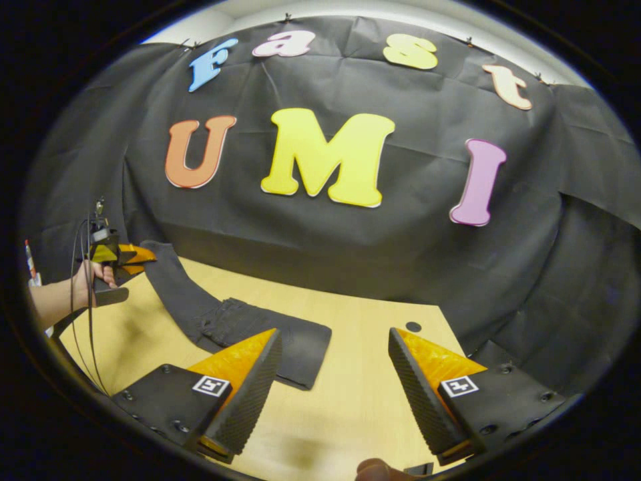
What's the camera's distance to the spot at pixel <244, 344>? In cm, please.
11.4 cm
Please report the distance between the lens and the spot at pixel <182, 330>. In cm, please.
39.9 cm
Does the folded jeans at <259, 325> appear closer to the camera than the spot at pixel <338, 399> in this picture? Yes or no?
no
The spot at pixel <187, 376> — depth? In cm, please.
6.3 cm
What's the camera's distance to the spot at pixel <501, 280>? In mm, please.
555 mm
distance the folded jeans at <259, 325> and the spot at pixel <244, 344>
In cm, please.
40.8 cm
